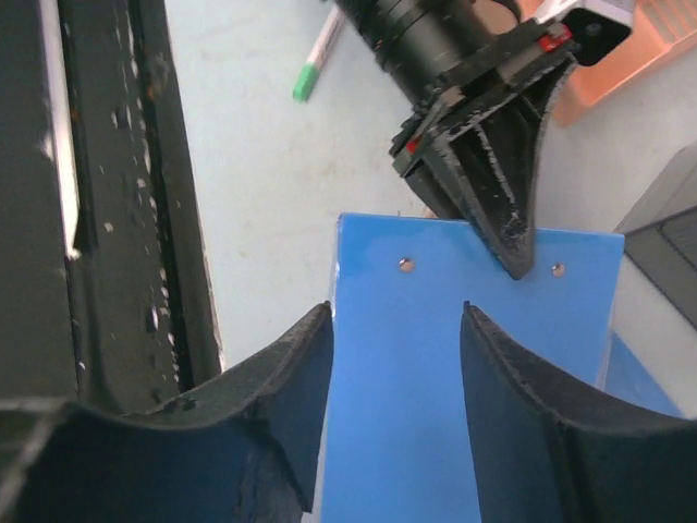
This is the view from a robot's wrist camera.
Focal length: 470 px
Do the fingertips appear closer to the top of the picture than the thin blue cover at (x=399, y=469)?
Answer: yes
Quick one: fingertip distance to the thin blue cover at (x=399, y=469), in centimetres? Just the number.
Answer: 13.0
